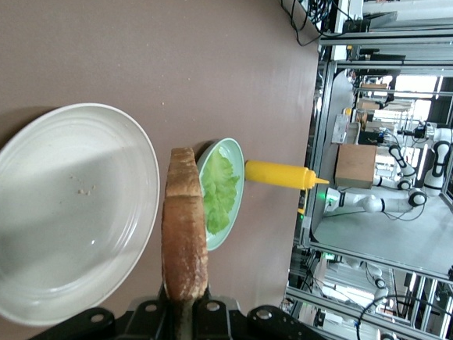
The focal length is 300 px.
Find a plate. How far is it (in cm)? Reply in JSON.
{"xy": [48, 213], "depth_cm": 26.1}
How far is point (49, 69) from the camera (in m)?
0.250
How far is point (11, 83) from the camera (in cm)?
22.6
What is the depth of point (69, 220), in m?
0.281
